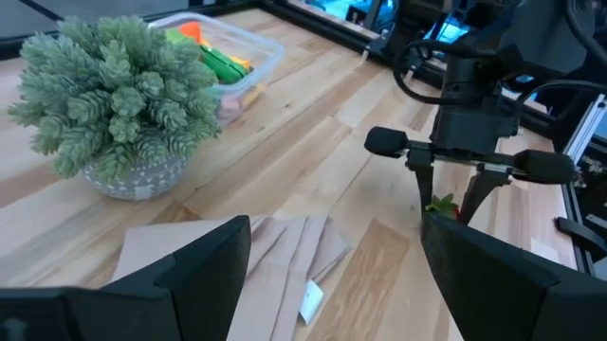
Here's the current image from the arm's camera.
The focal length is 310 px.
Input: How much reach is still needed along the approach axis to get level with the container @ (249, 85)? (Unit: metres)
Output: The container @ (249, 85) is 0.282 m ahead.
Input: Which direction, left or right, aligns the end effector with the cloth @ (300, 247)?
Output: For the cloth @ (300, 247), it's left.
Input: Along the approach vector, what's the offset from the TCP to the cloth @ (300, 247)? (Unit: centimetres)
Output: The cloth @ (300, 247) is 13.1 cm ahead.
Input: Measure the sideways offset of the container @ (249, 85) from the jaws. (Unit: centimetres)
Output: Roughly 7.9 cm left for the container @ (249, 85).
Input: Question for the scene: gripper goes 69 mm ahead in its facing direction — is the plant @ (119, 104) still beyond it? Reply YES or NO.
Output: YES.
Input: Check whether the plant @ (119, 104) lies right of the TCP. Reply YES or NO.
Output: NO.
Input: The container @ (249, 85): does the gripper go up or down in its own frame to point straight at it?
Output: Go up.
